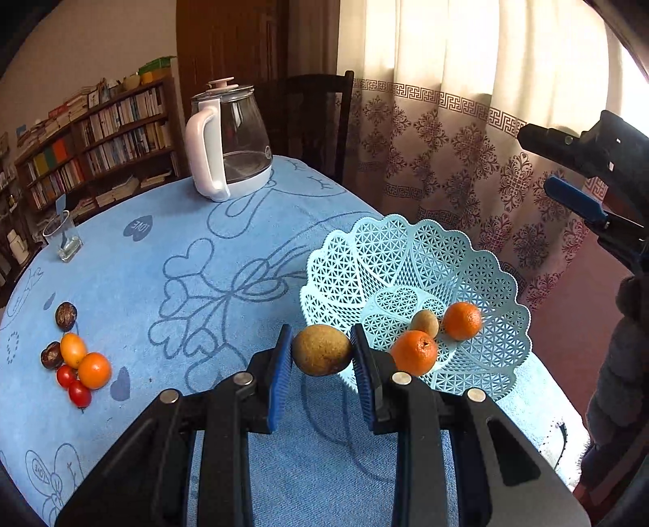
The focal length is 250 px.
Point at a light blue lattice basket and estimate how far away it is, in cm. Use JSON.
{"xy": [357, 251], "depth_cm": 25.6}
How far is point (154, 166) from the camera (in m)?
1.446
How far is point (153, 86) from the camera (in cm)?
102.3
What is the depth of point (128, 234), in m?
0.322
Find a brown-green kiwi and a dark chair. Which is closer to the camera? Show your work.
Brown-green kiwi: pixel (321, 350), depth: about 10.0 cm
Dark chair: pixel (312, 122), depth: about 108.6 cm
Comparison: 10.0 < 108.6
Closer: brown-green kiwi
